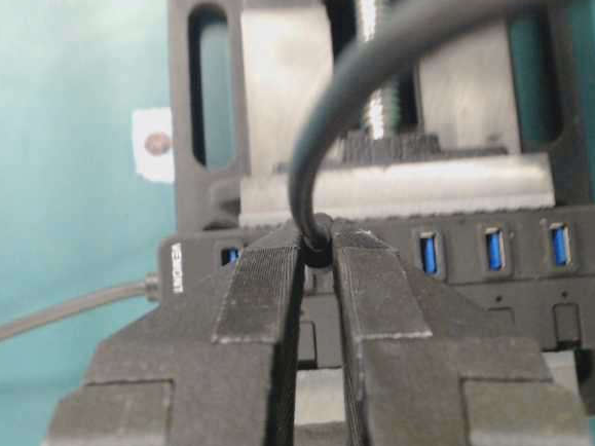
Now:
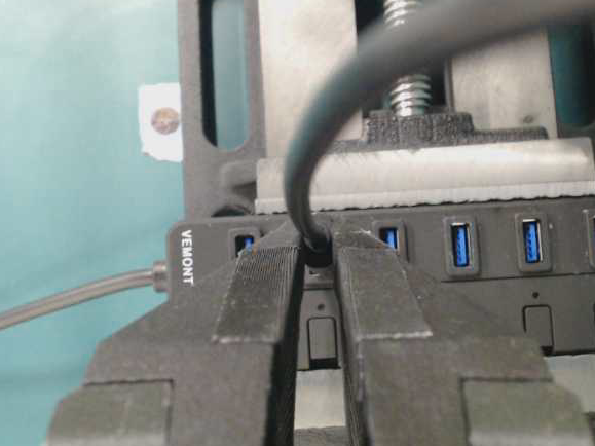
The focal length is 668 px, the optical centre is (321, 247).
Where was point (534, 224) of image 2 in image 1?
[497, 234]
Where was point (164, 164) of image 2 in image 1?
[156, 185]
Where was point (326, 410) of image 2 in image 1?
[305, 410]
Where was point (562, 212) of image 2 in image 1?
[522, 222]
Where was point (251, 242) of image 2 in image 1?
[235, 253]
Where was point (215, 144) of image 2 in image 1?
[204, 165]
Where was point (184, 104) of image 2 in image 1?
[175, 128]
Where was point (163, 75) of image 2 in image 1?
[156, 101]
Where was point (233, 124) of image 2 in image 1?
[221, 146]
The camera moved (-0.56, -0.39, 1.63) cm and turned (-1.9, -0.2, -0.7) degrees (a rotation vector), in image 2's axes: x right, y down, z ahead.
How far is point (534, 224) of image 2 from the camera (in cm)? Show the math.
Match in image 1: (497, 234)
Lens distortion: small
Corrected for the turn = (497, 234) rotated by (1.9, 0.2, 0.7) degrees = (500, 214)
Shift in x = 500 - 534 = -34 px
Pixels from centre = 500 - 321 = 179 px
Depth = (focal length * move right - pixels from centre * move ahead) / shift = (668 * (-0.56) - 179 * 1.63) / (-34) = (-374.08 - 291.77) / (-34) = -665.85 / (-34) = 19.6 cm
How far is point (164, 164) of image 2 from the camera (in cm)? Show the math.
Match in image 1: (156, 185)
Lens distortion: small
Corrected for the turn = (156, 185) rotated by (1.9, 0.2, 0.7) degrees = (159, 161)
Shift in x = 159 - 164 = -5 px, too small to triangulate
Estimated depth ~ 25.4 cm
